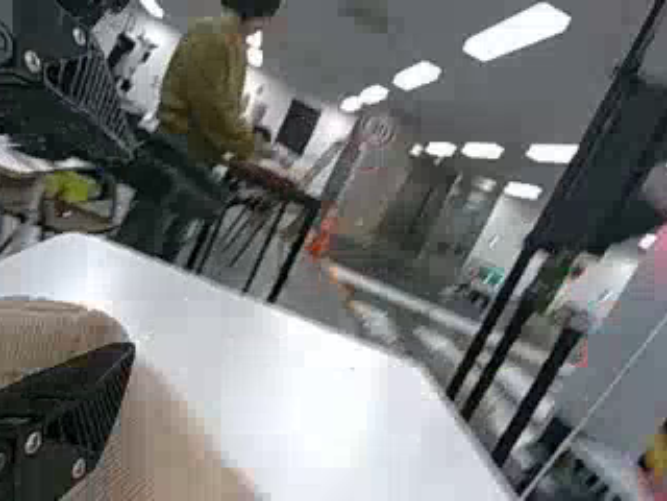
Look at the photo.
Estimate the distance from the camera to the spot at (436, 412). Measure in cm.
Answer:
I'd estimate 63 cm.
Estimate the distance from the camera to the spot at (397, 270). Measure in cm.
Answer:
I'd estimate 611 cm.
Estimate the distance from the camera to the spot at (565, 222). Measure in cm.
Answer:
I'd estimate 197 cm.
Estimate the distance from the camera to the spot at (282, 399). Measure in cm.
Answer:
I'd estimate 49 cm.
Estimate the distance from the camera to the spot at (96, 220). Measure in cm.
Answer:
I'd estimate 291 cm.
Estimate the distance from the camera to the spot at (367, 328). Measure in cm.
Answer:
I'd estimate 382 cm.
